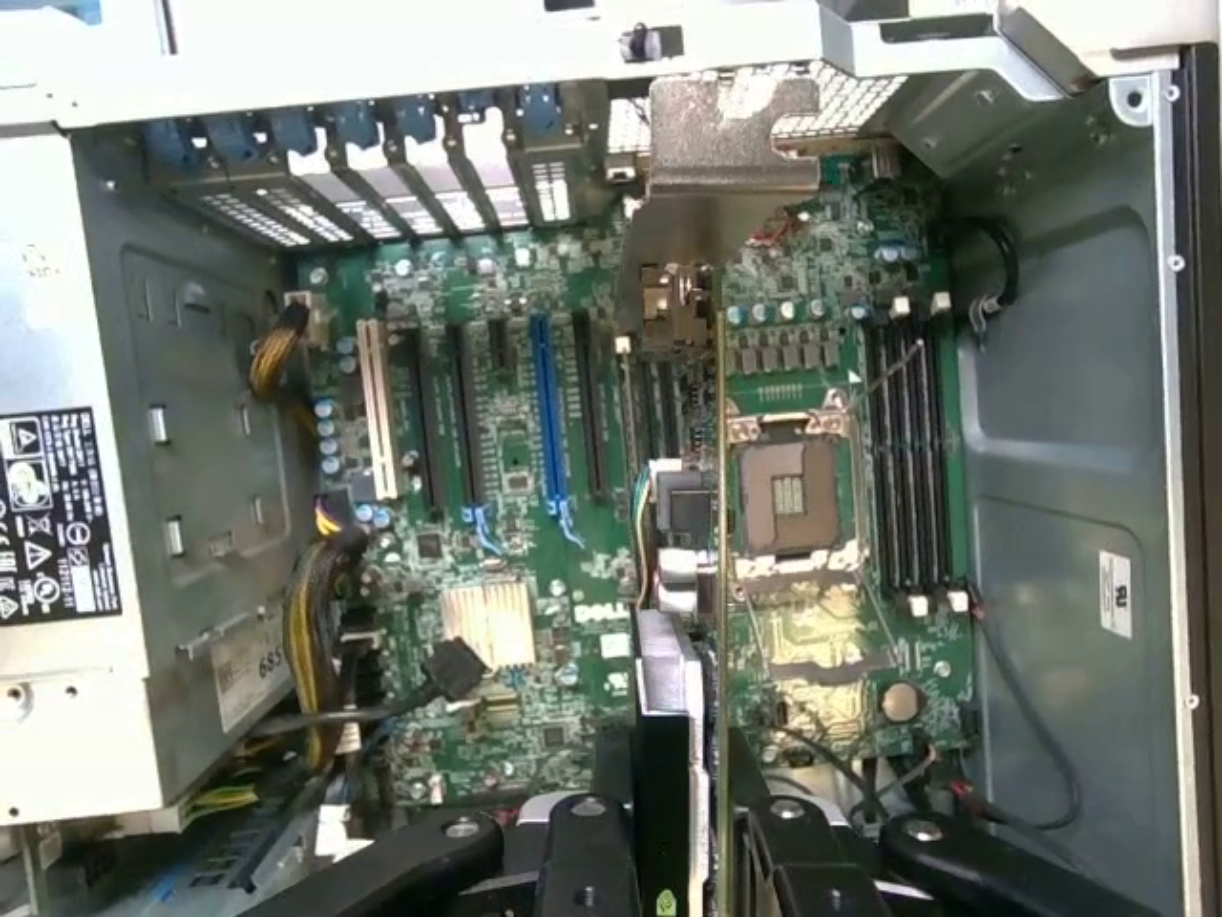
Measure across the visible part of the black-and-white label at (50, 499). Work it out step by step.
Actual size ≈ 6.3 cm
Endpoints: (43, 414), (61, 619)
Apparent size = √((61 - 43)² + (619 - 414)²) = 206 px
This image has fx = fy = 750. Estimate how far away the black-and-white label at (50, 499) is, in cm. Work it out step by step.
Depth = focal length · actual size / apparent size = 750 · 6.3 / 206 = 22.9 cm
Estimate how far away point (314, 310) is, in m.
0.348
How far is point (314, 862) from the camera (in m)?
0.330
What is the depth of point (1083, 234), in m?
0.272
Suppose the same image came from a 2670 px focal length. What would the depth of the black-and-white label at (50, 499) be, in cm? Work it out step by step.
Depth = focal length · actual size / apparent size = 2670 · 6.3 / 206 = 81.7 cm
